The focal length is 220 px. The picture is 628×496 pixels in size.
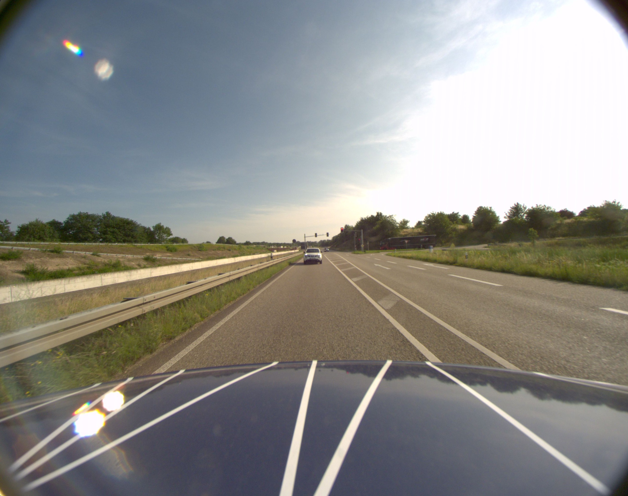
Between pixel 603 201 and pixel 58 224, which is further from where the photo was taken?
pixel 58 224

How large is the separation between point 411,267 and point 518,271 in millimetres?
5954

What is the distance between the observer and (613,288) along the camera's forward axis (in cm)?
756

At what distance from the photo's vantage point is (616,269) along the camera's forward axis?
9.03 meters

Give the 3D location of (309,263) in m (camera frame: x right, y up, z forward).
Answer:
(-0.56, -1.20, 20.84)

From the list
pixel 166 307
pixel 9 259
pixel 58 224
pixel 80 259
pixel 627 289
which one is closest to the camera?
pixel 166 307

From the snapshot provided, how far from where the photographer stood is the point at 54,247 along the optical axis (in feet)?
159

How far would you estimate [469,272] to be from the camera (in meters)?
12.8

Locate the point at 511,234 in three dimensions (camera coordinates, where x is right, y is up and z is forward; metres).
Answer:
(63.05, 5.02, 70.92)

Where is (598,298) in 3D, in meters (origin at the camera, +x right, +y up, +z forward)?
(8.36, -1.40, 6.51)

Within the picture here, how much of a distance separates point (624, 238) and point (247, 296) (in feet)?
294

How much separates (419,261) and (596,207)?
88360 mm

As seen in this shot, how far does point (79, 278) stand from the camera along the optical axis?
99.4 ft

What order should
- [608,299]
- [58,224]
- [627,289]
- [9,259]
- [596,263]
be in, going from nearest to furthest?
[608,299] → [627,289] → [596,263] → [9,259] → [58,224]

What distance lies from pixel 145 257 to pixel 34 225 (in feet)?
128

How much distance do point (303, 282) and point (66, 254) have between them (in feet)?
189

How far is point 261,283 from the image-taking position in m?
9.97

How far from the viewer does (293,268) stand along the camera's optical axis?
60.4ft

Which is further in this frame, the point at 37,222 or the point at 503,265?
the point at 37,222

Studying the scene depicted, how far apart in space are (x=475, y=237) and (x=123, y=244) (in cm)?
11247

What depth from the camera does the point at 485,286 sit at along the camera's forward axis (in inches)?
331

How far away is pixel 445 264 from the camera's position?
1807 centimetres

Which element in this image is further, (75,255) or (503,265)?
(75,255)
